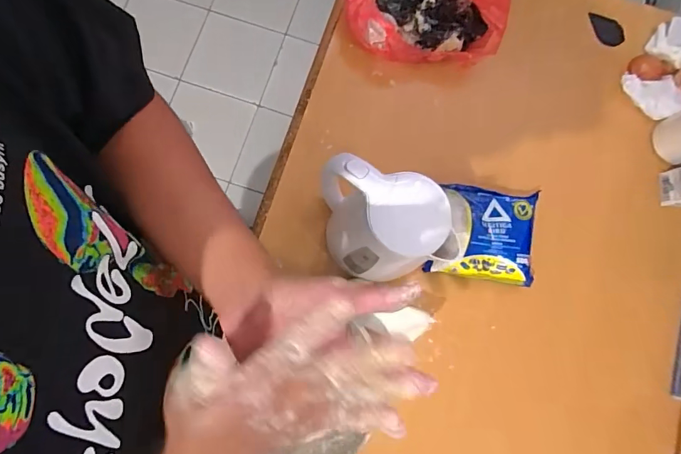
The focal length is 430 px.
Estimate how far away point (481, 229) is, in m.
0.661
